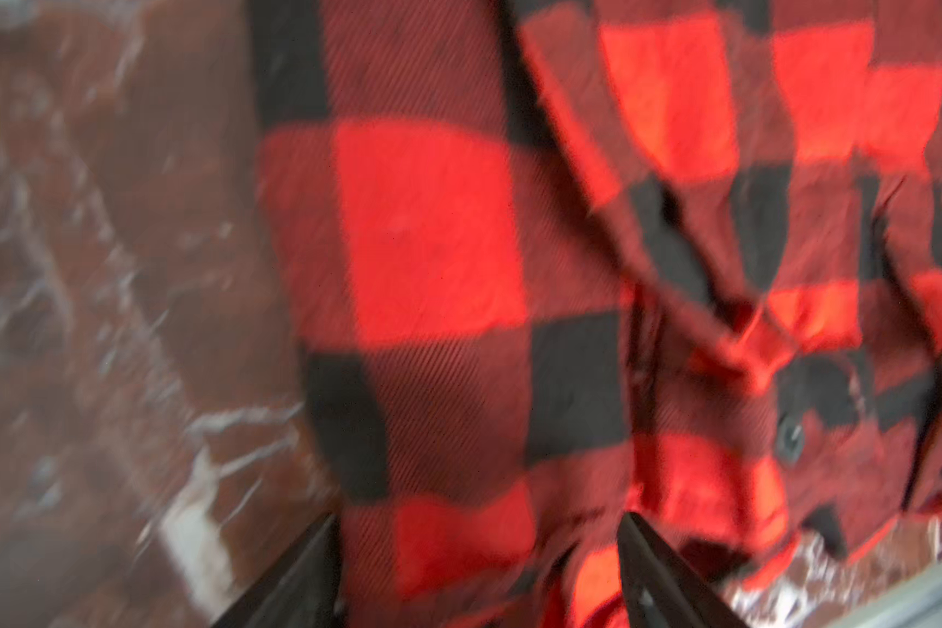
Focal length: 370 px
<question>The dark button seen at 791,437, relative to the gripper: left side or right side?</question>
<answer>right</answer>
<question>Given the wrist camera frame, should the end effector be moved up or down to point directly at the dark button seen at 791,437?</question>
<answer>up</answer>
<question>What's the approach distance from the fingertips to the dark button seen at 791,437 (cm)? Number only.</question>
<answer>1.5</answer>
